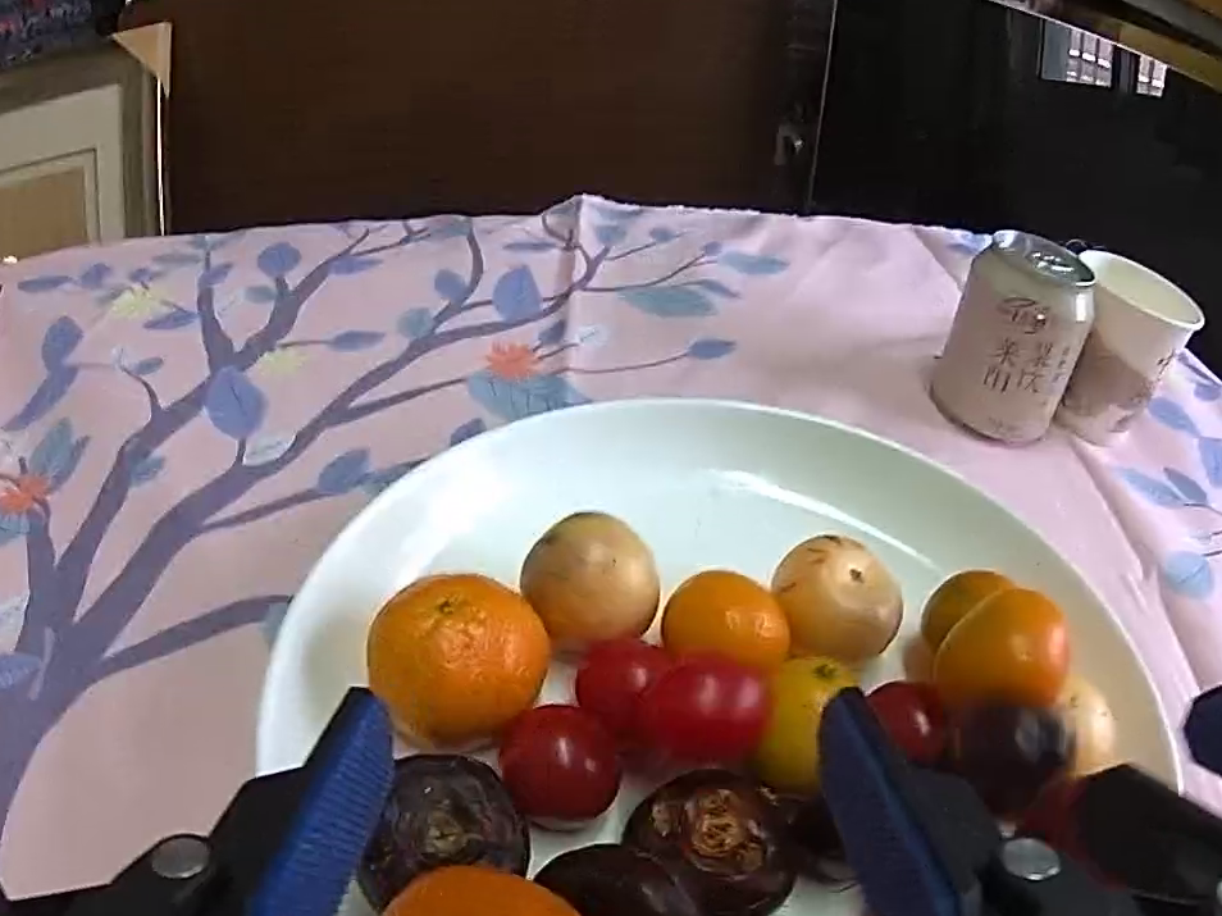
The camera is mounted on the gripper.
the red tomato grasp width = 1.1 inches
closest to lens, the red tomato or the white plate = the red tomato
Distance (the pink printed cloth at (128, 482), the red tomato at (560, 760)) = 8.4 inches
